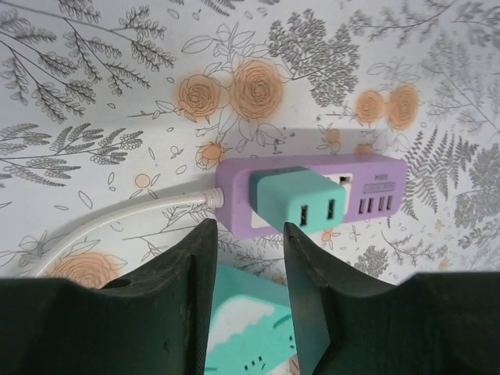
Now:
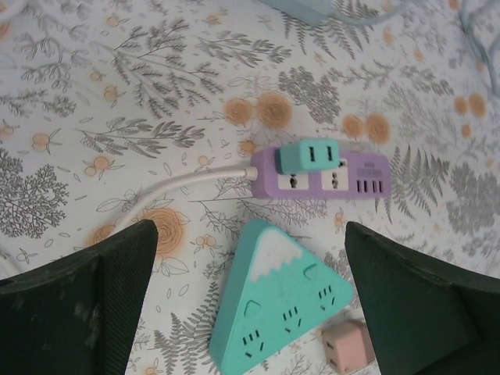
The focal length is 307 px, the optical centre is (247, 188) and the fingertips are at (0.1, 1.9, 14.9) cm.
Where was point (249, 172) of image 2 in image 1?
[211, 199]
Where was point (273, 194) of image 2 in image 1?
[244, 235]
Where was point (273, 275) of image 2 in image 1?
[235, 339]
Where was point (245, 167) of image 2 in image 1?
[206, 190]
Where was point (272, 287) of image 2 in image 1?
[232, 350]
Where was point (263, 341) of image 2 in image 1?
out of view
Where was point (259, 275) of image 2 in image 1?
[217, 344]
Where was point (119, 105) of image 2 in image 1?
out of view
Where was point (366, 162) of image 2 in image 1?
[378, 173]
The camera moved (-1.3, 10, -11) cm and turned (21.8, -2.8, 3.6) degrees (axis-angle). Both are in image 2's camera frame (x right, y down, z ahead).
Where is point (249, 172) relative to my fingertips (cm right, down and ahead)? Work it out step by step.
Same point in image 1: (211, 199)
Lens distortion: small
Corrected for the turn = (211, 199) rotated by (-21.8, 2.8, -3.6) degrees = (228, 325)
Parallax in y = 325 − 172 = 153 px
Pixels from centre = 325 − 188 = 137 px
Depth = (focal length × move down − pixels from centre × move ahead) ÷ parallax = (307 × 10 − 137 × (-11)) ÷ 153 = (3070 − (-1507)) ÷ 153 = 4577 ÷ 153 = 29.9 cm
Right of the camera = (x − centre x) × depth ÷ focal length = (249 − 247) × 29.9 ÷ 307 = 0.2 cm
Down from the camera = (y − centre y) × depth ÷ focal length = (172 − 188) × 29.9 ÷ 307 = -1.6 cm
From the fingertips = (right, down, depth) − fingertips = (0.2, -1.6, 29.9) − (0.1, 1.9, 14.9) = (0.1, -3.5, 15.0) cm
Between the fingers? no
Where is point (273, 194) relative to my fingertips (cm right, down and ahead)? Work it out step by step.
Same point in image 1: (244, 235)
Lens distortion: small
Corrected for the turn = (244, 235) rotated by (-21.8, 2.8, -3.6) degrees = (267, 369)
Parallax in y = 369 − 194 = 175 px
Pixels from centre = 369 − 188 = 181 px
Depth = (focal length × move down − pixels from centre × move ahead) ÷ parallax = (307 × 10 − 181 × (-11)) ÷ 175 = (3070 − (-1991)) ÷ 175 = 5061 ÷ 175 = 28.9 cm
Right of the camera = (x − centre x) × depth ÷ focal length = (273 − 247) × 28.9 ÷ 307 = 2.4 cm
Down from the camera = (y − centre y) × depth ÷ focal length = (194 − 188) × 28.9 ÷ 307 = 0.6 cm
From the fingertips = (right, down, depth) − fingertips = (2.4, 0.6, 28.9) − (0.1, 1.9, 14.9) = (2.3, -1.3, 14.0) cm
Between the fingers? no
